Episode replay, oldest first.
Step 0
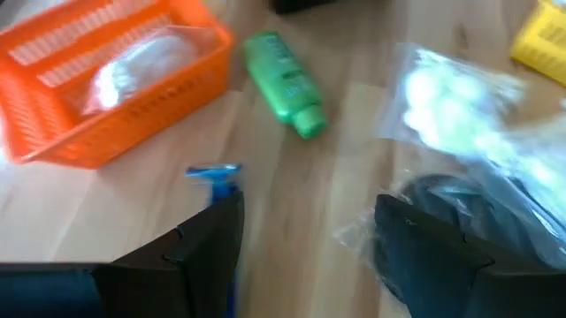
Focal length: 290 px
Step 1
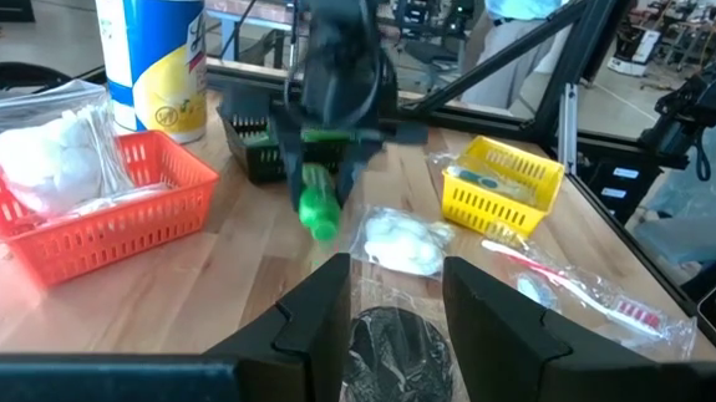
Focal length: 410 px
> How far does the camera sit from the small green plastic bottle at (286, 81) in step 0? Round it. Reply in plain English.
Roughly 9 inches.
